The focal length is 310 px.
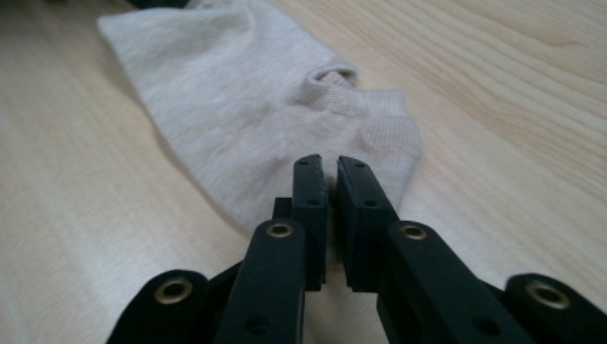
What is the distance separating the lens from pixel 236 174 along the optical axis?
10.0 cm

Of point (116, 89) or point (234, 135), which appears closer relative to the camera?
point (234, 135)

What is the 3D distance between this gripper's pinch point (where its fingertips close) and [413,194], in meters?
0.031

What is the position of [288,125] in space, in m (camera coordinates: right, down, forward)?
(-0.005, -0.017, 0.112)

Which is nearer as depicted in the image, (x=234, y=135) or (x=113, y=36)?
(x=234, y=135)

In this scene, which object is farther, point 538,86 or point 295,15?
point 295,15

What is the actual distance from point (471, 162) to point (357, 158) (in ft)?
0.176

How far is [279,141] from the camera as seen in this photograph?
10.5 centimetres

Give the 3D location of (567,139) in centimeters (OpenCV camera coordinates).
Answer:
(11.2, -1.4, 13.1)

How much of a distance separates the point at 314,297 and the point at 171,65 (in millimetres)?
112

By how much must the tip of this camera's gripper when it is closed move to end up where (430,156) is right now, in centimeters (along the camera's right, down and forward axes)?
(4.3, -1.3, 1.3)

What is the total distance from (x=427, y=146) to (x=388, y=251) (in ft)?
0.238

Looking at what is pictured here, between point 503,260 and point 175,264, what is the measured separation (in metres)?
0.111

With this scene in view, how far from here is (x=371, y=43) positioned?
0.521ft

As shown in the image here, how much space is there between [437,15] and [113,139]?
0.175 metres

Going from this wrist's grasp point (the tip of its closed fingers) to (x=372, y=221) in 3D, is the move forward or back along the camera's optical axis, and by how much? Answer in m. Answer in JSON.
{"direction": "back", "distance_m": 0.039}

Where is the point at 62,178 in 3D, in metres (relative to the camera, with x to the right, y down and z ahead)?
(-0.093, 0.003, 0.119)

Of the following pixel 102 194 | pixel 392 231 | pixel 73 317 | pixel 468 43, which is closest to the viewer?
pixel 392 231

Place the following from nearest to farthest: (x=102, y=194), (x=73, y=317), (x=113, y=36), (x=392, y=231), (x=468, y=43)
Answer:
(x=392, y=231) → (x=73, y=317) → (x=102, y=194) → (x=113, y=36) → (x=468, y=43)

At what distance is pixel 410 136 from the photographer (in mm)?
110

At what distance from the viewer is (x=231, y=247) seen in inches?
4.18

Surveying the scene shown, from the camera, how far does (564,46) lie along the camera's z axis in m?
0.160

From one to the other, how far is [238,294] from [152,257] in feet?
0.219

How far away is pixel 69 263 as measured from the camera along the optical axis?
0.341 ft

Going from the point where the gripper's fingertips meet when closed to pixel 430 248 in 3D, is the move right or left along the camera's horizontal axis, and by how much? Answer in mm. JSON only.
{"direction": "right", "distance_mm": 17}

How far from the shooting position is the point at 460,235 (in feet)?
0.360

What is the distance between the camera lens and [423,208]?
0.375 ft
